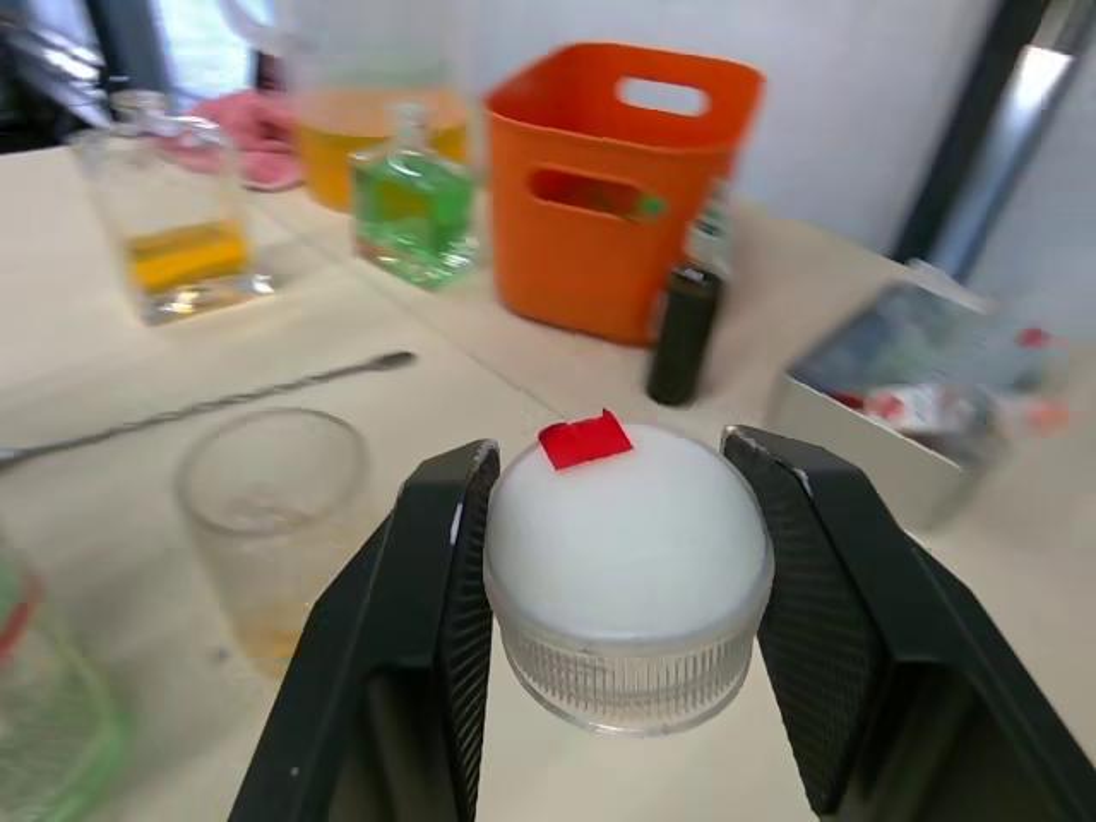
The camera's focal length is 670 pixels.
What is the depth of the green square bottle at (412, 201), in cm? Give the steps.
Real size ≈ 12.9 cm
Edges: (412, 103), (412, 281)
Size in the image = 281 − 103 = 178 px
Depth = focal length × real size / size in the image = 670 × 12.9 / 178 = 48.6 cm
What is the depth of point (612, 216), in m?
0.420
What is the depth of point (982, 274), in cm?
72.1
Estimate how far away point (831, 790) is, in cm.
6.9
